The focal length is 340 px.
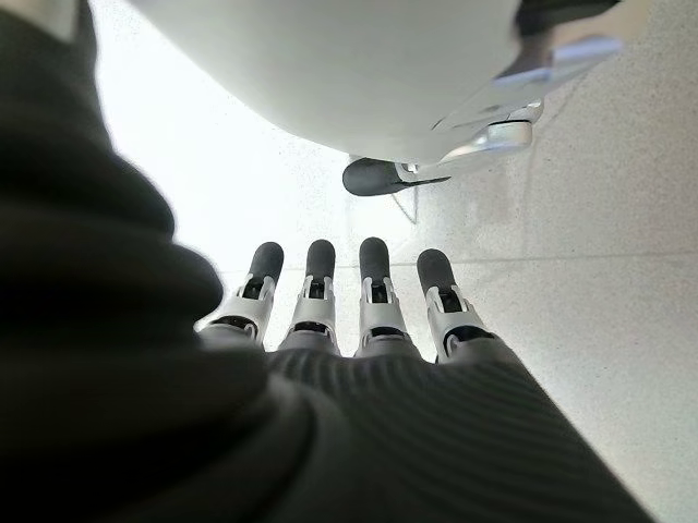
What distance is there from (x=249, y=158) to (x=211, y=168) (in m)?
0.074

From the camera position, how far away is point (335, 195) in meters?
0.592

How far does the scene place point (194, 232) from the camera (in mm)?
638

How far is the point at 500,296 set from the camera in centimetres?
57.2

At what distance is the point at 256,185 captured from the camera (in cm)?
61.0

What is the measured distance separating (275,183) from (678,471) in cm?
82.3

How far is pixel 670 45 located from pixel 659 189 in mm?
204

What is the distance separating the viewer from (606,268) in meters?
0.545

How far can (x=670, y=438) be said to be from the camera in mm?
561

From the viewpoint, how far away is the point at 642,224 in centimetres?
53.0

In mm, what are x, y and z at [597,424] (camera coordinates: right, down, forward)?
(444, 301, 574)

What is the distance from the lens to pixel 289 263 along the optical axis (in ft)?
2.019

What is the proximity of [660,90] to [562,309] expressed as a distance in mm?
348

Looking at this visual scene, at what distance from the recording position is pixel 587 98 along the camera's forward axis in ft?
1.707

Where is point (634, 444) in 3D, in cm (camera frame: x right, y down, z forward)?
(50.2, 33.2, 56.9)

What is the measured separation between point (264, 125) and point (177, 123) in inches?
6.40

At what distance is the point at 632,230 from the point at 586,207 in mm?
74

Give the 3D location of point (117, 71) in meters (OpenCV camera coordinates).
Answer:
(-0.377, -0.307, 0.630)
